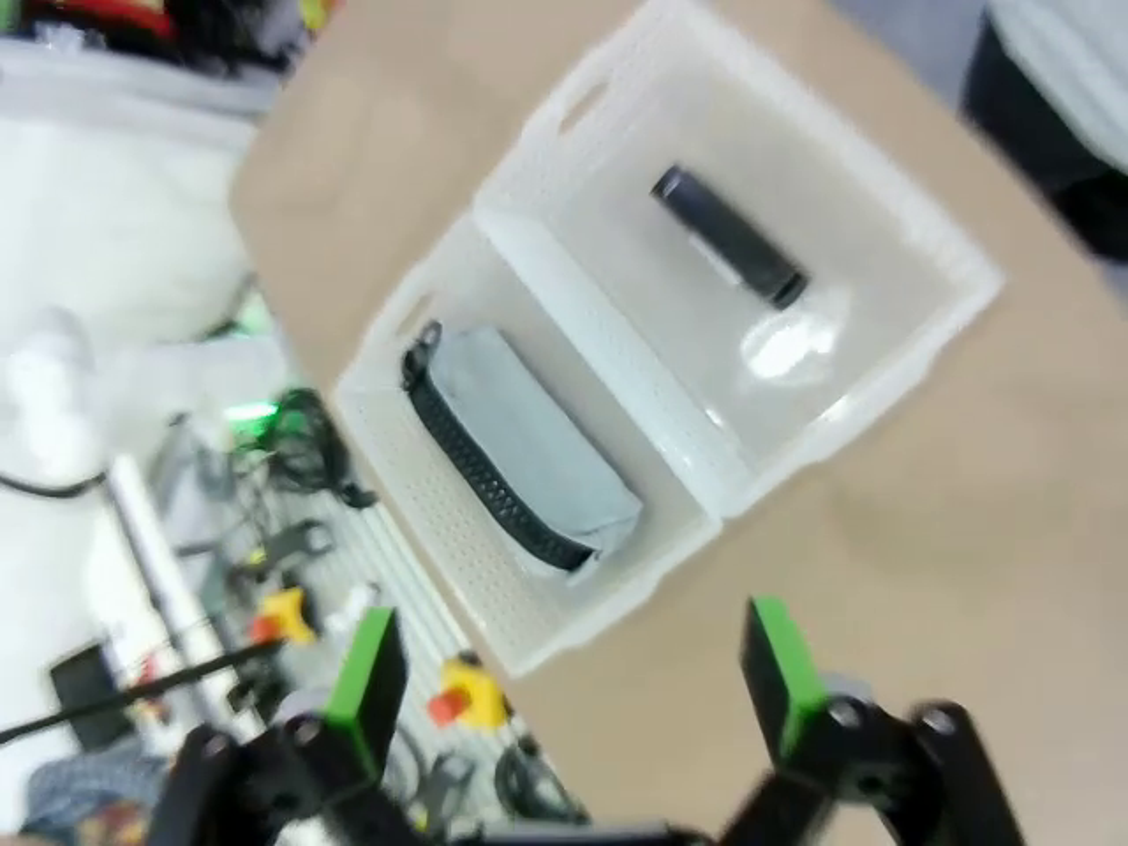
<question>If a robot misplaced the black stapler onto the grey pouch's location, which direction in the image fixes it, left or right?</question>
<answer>right</answer>
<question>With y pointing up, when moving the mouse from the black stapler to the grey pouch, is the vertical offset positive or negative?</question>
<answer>negative</answer>
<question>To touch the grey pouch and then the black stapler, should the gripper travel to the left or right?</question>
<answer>right</answer>
